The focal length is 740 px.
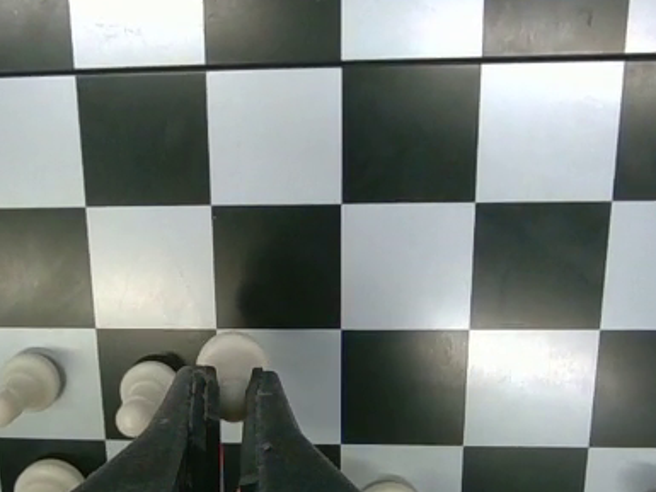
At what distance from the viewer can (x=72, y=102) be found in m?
0.174

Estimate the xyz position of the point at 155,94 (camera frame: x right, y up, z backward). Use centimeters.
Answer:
(-4.1, 3.6, -17.4)

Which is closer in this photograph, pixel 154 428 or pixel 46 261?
pixel 154 428

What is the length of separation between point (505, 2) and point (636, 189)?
0.053 metres

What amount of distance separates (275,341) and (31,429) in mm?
71

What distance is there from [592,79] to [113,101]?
4.33 inches

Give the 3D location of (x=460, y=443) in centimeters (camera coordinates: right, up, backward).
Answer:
(3.4, -5.1, -19.0)

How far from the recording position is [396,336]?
185mm

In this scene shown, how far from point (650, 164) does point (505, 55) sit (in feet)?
0.137

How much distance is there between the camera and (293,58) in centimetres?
17.2

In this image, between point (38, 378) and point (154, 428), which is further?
point (38, 378)

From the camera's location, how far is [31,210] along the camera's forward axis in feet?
0.588

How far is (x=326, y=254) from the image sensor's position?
181 millimetres

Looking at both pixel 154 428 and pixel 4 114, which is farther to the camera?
pixel 4 114

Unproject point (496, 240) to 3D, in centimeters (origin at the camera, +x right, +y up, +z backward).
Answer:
(4.0, 0.1, -18.0)

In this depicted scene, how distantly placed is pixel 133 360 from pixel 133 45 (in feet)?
0.255

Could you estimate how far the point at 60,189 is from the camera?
17.8 centimetres

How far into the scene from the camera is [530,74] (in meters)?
0.173

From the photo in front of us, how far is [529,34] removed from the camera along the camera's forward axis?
172 millimetres

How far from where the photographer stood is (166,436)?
10.1 centimetres

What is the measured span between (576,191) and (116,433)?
0.130 meters
